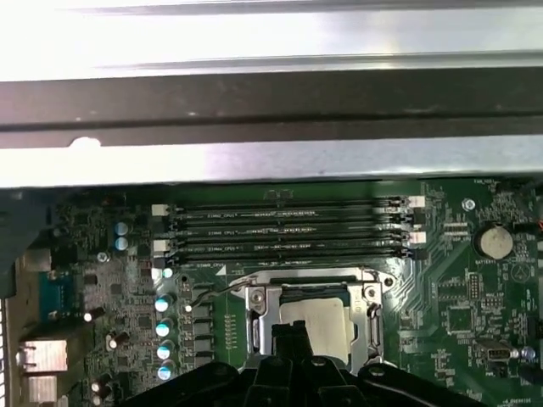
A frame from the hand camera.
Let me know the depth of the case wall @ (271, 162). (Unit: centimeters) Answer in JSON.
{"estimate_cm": 5.9}

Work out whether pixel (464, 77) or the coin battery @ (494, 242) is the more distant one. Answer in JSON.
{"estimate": "coin battery @ (494, 242)"}

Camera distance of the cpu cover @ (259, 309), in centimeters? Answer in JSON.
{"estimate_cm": 20.4}

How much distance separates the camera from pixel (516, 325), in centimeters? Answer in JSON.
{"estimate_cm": 21.0}

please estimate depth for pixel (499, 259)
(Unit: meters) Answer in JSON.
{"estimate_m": 0.209}

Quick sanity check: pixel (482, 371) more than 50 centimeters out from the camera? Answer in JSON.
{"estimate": false}

